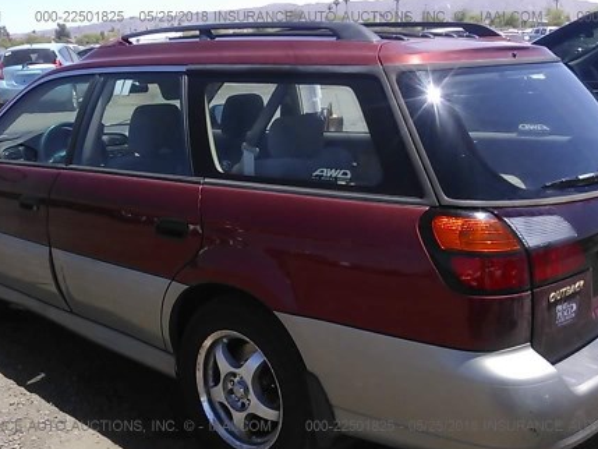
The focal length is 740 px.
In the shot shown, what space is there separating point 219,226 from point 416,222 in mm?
864

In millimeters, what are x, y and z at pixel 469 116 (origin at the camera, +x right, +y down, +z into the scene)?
(603, -382, 2640)

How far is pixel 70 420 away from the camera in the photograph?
3619 millimetres

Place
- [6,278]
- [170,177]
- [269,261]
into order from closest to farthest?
[269,261], [170,177], [6,278]

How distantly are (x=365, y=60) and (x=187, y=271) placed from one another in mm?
1114

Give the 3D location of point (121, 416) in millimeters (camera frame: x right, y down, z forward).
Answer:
(-890, 963, 3660)

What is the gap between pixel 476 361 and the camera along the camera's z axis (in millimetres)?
2312

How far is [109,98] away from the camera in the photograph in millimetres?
3750

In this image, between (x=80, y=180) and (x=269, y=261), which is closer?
(x=269, y=261)

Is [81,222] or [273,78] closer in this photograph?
[273,78]

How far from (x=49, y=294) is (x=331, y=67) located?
2149mm

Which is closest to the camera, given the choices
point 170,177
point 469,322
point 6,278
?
point 469,322

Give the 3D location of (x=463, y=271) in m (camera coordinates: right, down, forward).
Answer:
(0.52, 0.15, 2.34)

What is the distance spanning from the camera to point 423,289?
7.80 feet

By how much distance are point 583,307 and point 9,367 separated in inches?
124

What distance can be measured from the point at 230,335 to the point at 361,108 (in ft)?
3.46

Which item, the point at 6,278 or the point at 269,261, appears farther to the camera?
the point at 6,278

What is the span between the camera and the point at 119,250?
3.42 m

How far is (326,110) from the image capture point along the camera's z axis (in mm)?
3027

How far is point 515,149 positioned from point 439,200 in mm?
430

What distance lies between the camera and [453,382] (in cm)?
233

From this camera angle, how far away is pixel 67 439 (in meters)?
3.44

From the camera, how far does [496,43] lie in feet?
10.3
